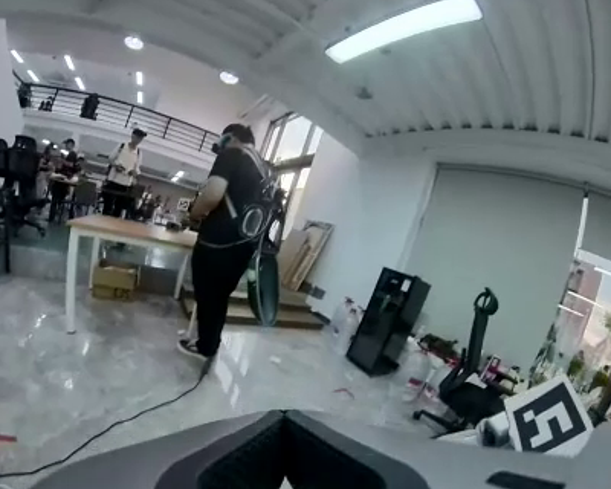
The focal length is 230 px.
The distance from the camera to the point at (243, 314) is 2.336 metres.
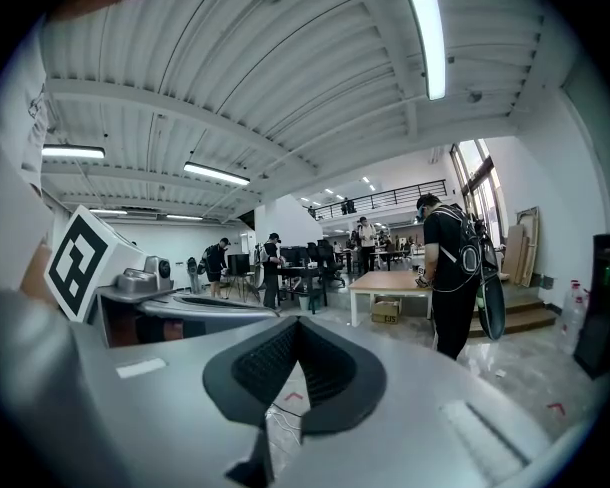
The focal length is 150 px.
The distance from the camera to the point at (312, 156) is 2.537 metres.
